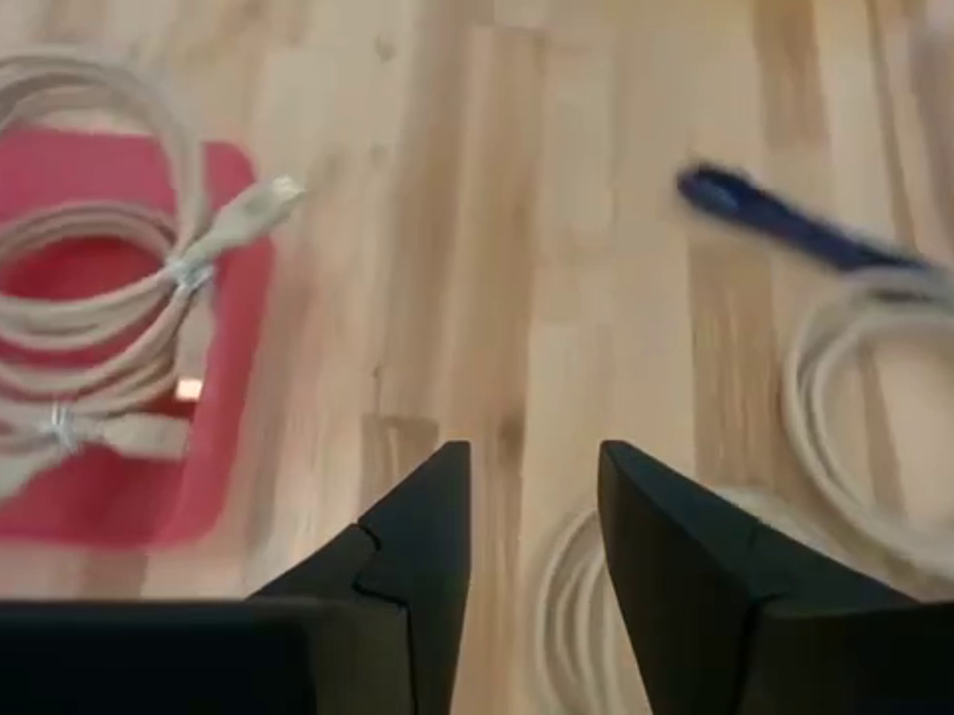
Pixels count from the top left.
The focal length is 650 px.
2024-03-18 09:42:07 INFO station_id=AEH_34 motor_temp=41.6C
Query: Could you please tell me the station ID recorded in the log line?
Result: AEH_34
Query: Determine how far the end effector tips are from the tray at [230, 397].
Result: 0.251 m
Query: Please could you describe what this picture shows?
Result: A slightly blurry view past a gripper shows a wooden surface with coiled pale cables, some of them in a red container on the left, and a dark blue elongated object on the right.
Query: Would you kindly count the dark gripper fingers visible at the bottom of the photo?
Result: There are two dark gripper fingers.
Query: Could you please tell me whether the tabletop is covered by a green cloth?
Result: No, the tabletop is bare, light-coloured wood.
